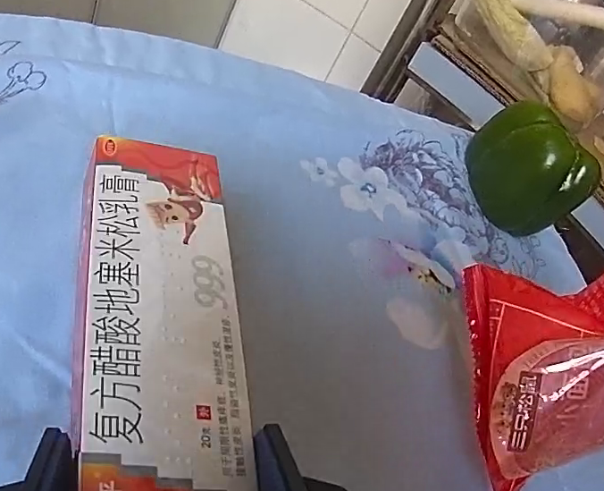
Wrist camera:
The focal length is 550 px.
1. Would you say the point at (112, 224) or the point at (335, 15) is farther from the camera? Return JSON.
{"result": "point at (335, 15)"}
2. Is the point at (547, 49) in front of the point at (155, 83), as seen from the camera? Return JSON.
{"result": false}
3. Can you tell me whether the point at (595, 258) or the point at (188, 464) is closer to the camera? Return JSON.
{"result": "point at (188, 464)"}
